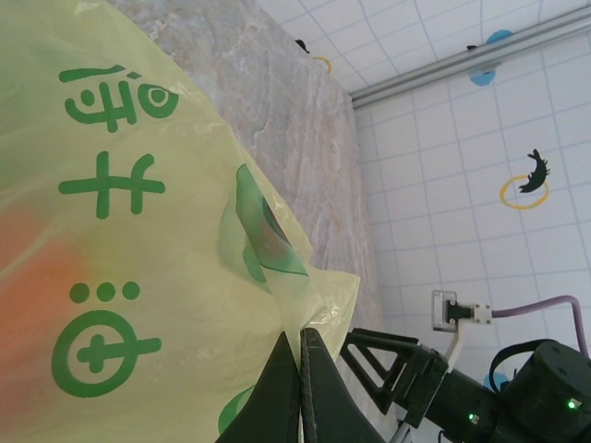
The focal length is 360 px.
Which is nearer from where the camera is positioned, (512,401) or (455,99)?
(512,401)

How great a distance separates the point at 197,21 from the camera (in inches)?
15.21

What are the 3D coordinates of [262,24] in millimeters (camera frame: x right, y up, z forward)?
(-45, 283, 513)

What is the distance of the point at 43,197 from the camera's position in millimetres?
179

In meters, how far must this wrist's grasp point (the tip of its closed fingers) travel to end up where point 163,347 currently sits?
0.128

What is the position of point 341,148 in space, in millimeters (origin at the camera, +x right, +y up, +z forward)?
(90, 145, 698)

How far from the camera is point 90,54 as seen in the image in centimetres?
20.7

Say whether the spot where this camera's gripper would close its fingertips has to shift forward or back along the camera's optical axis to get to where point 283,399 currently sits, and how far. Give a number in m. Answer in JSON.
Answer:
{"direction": "back", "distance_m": 0.034}

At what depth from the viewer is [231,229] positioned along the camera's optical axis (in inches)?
8.62

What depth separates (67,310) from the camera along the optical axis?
181 mm

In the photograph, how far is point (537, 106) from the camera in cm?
68.6

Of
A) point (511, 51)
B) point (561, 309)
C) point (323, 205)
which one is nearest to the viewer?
point (323, 205)

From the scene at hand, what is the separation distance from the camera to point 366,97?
836 mm

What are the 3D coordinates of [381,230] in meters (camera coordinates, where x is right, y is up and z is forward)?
(0.196, -0.016, 0.811)

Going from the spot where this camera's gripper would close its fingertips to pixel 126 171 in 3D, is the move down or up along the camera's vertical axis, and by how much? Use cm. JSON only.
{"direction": "up", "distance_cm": 6.2}

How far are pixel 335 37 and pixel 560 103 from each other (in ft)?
1.441

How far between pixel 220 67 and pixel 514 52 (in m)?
0.608

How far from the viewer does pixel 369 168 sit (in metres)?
0.841

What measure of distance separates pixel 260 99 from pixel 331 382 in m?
0.452

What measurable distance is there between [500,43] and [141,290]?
80.0 cm

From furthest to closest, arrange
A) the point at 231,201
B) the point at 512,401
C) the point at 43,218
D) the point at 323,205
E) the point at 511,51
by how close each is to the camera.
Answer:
the point at 511,51
the point at 323,205
the point at 512,401
the point at 231,201
the point at 43,218

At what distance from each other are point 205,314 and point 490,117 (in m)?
0.735

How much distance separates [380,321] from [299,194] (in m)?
0.355

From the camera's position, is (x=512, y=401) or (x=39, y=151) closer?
(x=39, y=151)

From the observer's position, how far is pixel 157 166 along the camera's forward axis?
207mm

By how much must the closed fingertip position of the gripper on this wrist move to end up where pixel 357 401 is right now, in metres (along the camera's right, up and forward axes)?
(0.099, -0.247, 0.471)
